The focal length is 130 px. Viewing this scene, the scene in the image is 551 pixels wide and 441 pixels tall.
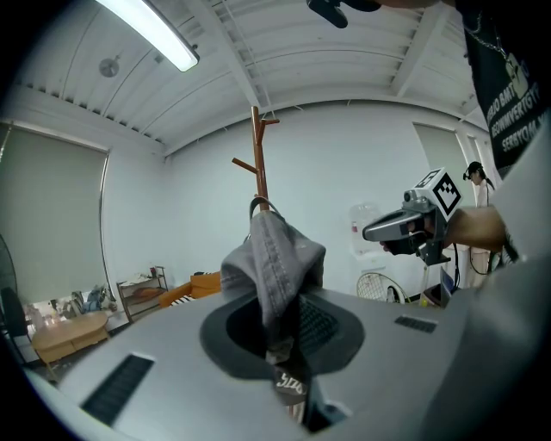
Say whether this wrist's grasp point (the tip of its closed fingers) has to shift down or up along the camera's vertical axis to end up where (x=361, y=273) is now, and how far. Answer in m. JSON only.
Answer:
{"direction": "down", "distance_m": 0.434}

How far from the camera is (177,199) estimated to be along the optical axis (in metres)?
1.835

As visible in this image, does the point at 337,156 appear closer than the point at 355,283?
No

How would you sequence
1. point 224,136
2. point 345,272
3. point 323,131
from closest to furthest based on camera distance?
point 345,272, point 323,131, point 224,136

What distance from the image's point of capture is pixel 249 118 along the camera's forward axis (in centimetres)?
162.0

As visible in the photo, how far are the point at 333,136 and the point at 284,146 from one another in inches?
24.67

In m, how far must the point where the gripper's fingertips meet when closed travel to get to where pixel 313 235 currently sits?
1.329

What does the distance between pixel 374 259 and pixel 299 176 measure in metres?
1.157

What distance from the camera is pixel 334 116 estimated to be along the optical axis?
1.360 m

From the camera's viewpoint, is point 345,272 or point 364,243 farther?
point 345,272

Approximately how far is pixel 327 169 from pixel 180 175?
228.5 cm

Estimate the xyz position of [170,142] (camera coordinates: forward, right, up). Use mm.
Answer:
(1726, -1912, 1392)

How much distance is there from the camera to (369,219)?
106.9 centimetres

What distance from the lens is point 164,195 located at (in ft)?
6.120

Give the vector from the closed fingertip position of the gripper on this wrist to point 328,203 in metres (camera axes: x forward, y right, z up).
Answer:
(1.243, 0.554, 0.233)

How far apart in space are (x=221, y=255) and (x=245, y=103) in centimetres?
210.3

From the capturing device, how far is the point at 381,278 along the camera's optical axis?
94.7 cm

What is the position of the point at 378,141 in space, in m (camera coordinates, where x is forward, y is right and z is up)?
(1.232, 1.272, 0.985)

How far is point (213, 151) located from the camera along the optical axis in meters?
1.729

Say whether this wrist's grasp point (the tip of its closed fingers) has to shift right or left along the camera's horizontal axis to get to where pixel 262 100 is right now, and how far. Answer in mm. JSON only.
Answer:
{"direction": "left", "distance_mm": 196}

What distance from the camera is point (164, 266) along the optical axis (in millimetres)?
1676

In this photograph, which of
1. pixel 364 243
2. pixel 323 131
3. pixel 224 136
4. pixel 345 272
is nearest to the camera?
pixel 364 243

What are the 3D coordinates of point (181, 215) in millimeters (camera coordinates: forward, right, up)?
(1801, -1527, 70)

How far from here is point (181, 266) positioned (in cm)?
176.3

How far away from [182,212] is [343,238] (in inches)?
90.80

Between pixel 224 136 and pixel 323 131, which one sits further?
pixel 224 136

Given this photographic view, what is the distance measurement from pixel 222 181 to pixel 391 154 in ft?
7.302
